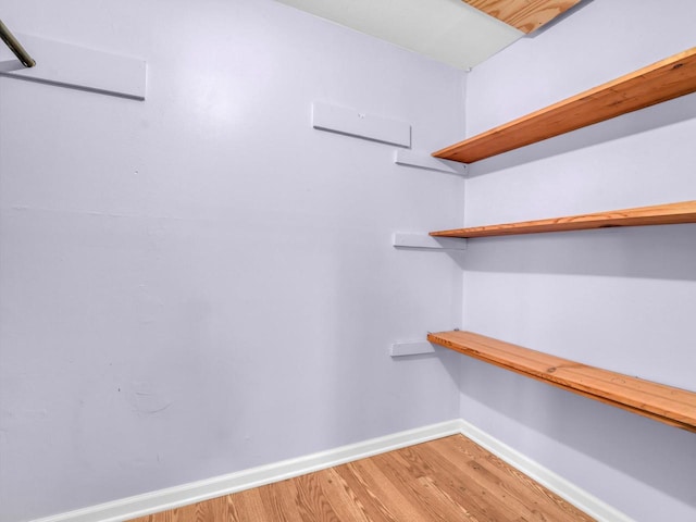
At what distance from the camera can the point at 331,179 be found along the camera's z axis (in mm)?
1606

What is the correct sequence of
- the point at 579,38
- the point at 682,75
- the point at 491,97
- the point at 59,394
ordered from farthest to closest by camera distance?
the point at 491,97 → the point at 579,38 → the point at 59,394 → the point at 682,75

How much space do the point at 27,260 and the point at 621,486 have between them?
2.37 metres

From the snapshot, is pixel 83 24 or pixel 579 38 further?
pixel 579 38

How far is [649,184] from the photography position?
46.5 inches

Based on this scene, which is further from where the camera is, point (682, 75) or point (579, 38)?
point (579, 38)

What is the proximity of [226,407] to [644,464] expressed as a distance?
164 cm

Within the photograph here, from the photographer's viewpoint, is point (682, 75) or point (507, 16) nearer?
point (682, 75)

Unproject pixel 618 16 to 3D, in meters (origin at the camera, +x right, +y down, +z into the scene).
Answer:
(1.08, -0.97, 1.28)

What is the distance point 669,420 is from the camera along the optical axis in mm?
917

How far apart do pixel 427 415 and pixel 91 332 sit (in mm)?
1698

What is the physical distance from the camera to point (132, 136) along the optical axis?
49.6 inches

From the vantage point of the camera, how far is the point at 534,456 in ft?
5.06

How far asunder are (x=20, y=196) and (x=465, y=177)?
6.91ft

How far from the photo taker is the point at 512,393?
1660mm

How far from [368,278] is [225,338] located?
75cm

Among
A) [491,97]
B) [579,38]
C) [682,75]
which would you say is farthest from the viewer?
[491,97]

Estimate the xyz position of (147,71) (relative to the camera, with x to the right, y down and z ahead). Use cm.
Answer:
(-80, -76, 128)

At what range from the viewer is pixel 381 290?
5.69 feet

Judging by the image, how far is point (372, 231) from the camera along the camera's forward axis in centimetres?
171

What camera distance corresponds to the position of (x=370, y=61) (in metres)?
1.70

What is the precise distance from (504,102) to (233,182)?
1500mm

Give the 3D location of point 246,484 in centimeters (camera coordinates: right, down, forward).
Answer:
(-46, 101, 144)
